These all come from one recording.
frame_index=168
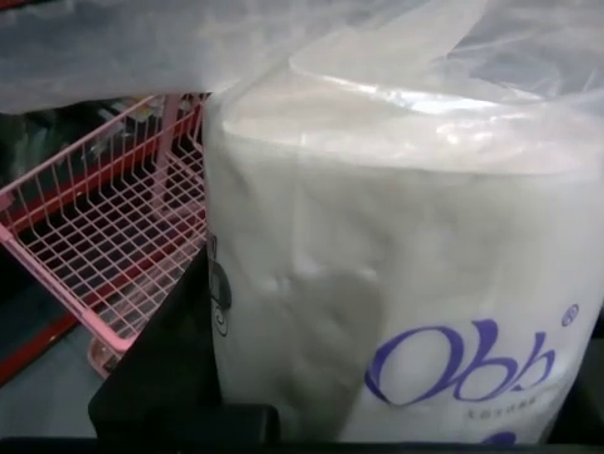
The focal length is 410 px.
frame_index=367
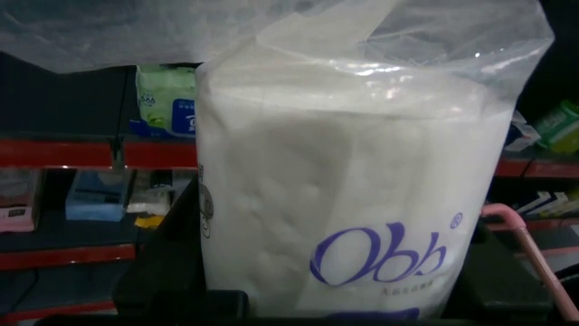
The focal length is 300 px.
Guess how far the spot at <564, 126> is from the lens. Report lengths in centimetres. approximately 68.0 cm
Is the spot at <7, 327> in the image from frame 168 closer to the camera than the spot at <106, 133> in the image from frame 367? no
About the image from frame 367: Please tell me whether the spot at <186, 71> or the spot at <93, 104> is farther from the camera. the spot at <93, 104>
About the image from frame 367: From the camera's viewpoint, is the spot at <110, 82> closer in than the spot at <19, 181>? yes
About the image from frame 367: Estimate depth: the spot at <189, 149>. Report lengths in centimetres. approximately 39.5 cm
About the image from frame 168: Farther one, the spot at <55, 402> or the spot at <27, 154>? the spot at <55, 402>
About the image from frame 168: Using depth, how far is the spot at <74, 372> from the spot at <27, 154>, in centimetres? approximately 56.9 cm
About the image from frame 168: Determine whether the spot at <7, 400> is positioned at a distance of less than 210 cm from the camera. yes
